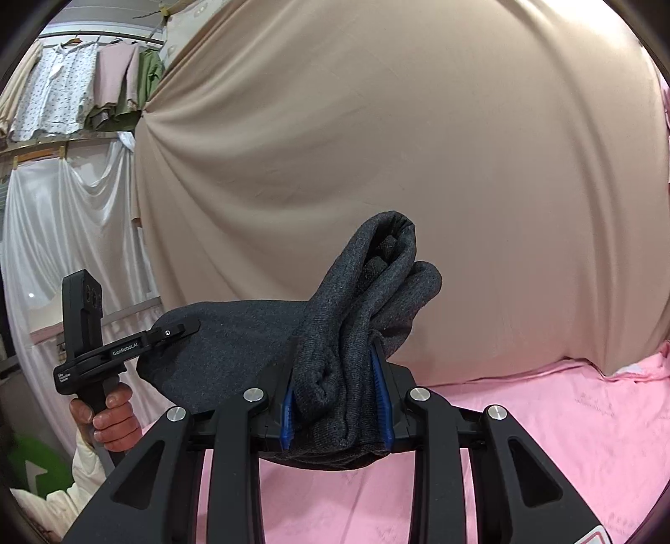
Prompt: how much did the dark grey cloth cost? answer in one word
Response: unknown

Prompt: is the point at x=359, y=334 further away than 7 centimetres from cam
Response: Yes

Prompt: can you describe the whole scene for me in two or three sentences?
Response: a black gripper is holding a folded dark grey cloth over a pink sheet, with a big beige cloth hanging behind it. on the left, a hand grips another black handheld device that's also at the cloth. clothes hang from a rail in the upper left, above some shiny white fabric.

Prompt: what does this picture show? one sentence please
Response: it shows a piece of dark grey fabric held in a black gripper, with a second hand-held device reaching in from the left above a pink sheet.

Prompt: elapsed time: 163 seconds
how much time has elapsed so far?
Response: 163 seconds have elapsed.

